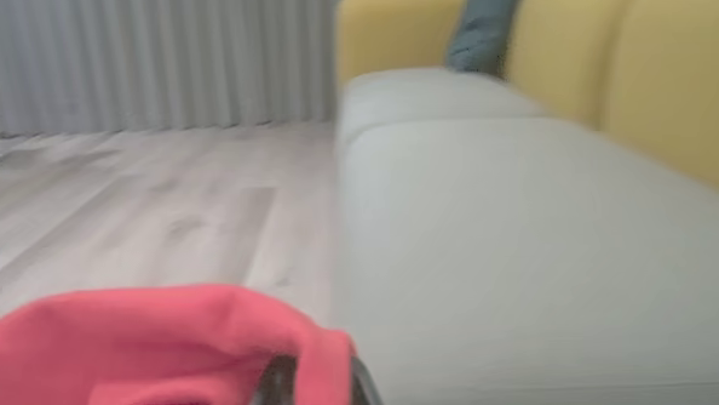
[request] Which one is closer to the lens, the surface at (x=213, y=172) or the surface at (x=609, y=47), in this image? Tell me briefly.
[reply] It looks like the surface at (x=609, y=47) is nearer.
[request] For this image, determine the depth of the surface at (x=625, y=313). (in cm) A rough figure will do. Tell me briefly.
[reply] That's 54cm.
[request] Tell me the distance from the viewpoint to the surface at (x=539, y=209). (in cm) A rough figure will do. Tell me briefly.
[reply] About 78cm from the camera.
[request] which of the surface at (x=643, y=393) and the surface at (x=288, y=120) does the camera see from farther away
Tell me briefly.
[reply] The surface at (x=288, y=120) is more distant.
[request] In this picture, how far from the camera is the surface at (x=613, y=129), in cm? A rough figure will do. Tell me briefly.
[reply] Somewhere near 146cm.
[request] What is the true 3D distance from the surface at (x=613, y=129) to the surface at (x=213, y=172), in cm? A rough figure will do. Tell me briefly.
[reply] I'd say 166cm.
